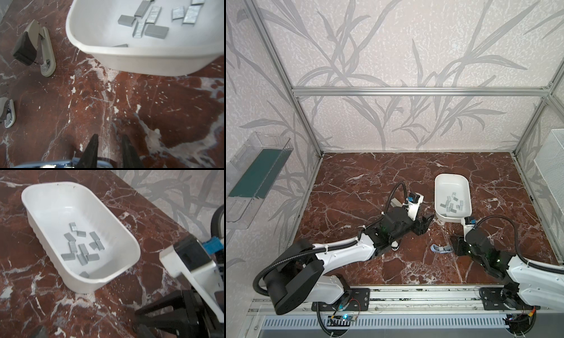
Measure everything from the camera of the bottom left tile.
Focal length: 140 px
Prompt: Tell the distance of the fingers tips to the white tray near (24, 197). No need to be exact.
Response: 0.27 metres

